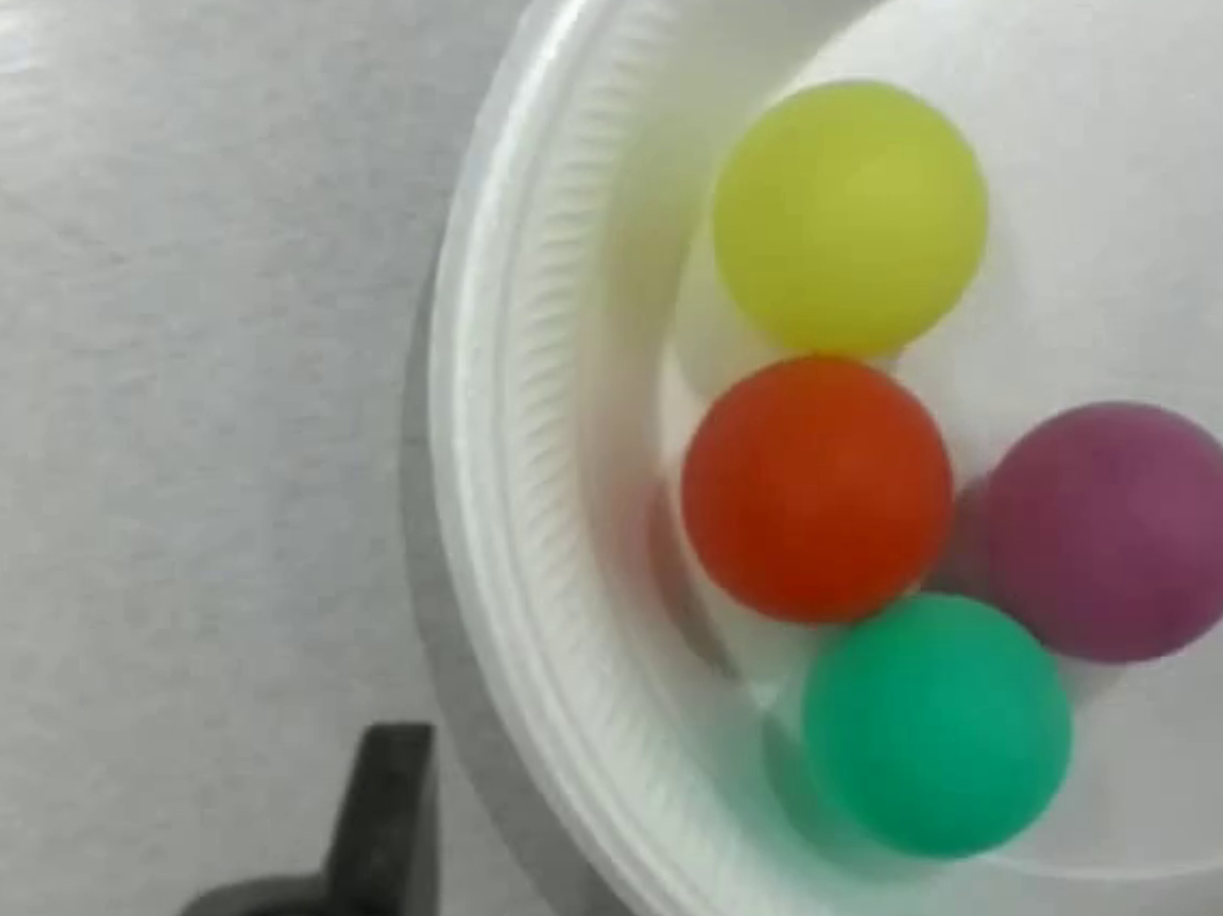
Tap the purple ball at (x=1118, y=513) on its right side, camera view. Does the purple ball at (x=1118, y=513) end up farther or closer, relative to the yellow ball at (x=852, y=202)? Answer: closer
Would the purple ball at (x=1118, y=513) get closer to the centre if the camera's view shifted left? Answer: no
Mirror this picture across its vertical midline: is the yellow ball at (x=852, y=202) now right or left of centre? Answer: left
